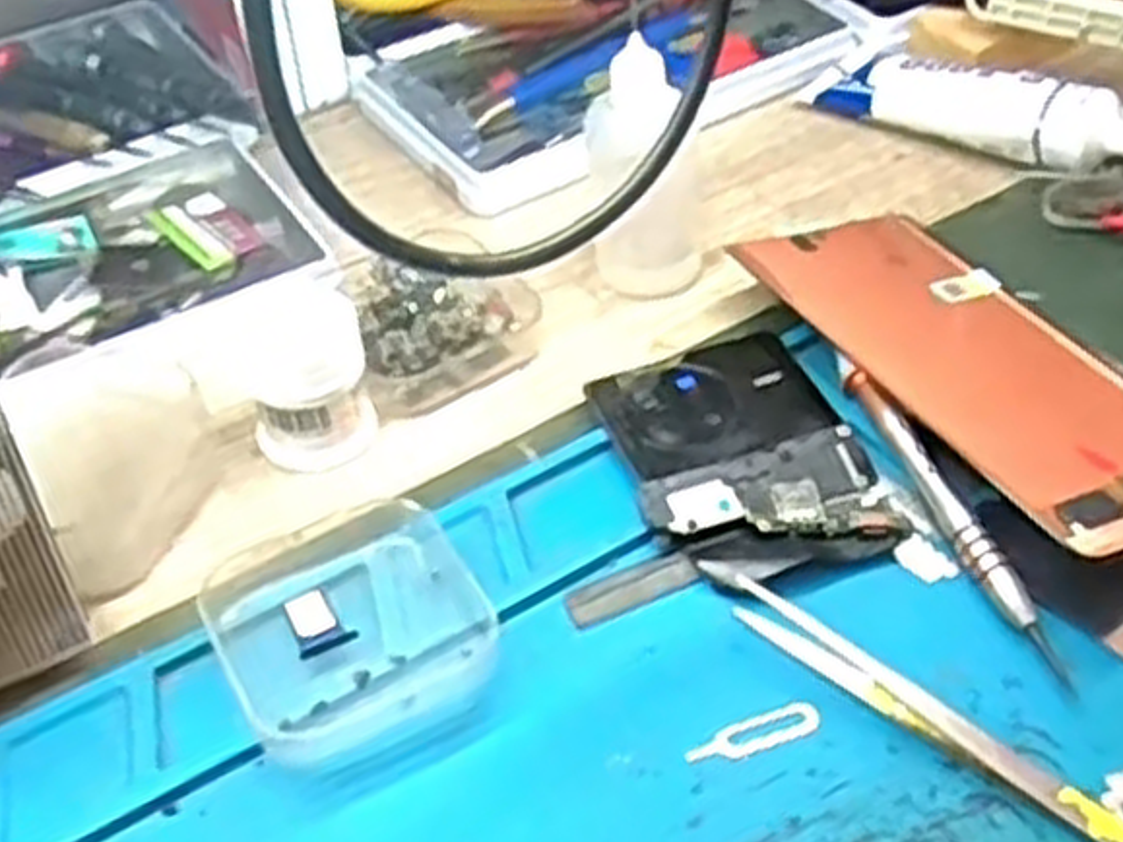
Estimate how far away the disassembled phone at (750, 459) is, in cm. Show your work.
Opposite edges: (748, 335), (853, 560)
Physical size parallel to the image plane ≈ 7.0 cm
Apparent size = √((853 - 748)² + (560 - 335)²) = 248 px
Focal length ≈ 1410 px
Depth = focal length · physical size / apparent size = 1410 · 7.0 / 248 = 39.8 cm
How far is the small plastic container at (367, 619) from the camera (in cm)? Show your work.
Opposite edges: (230, 686), (477, 578)
Physical size parallel to the image plane ≈ 6.7 cm
Apparent size = √((477 - 230)² + (686 - 578)²) = 270 px
Depth = focal length · physical size / apparent size = 1410 · 6.7 / 270 = 35.0 cm
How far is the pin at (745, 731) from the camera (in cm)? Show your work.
Opposite edges: (685, 761), (818, 712)
Physical size parallel to the image plane ≈ 3.4 cm
Apparent size = √((818 - 685)² + (761 - 712)²) = 142 px
Depth = focal length · physical size / apparent size = 1410 · 3.4 / 142 = 33.8 cm
